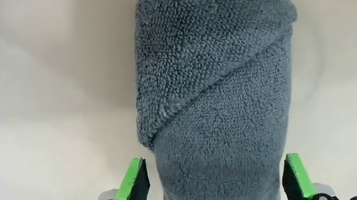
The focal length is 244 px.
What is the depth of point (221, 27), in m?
0.10
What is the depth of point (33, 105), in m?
0.14
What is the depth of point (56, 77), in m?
0.14
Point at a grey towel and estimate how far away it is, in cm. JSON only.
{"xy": [212, 111], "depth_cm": 10.9}
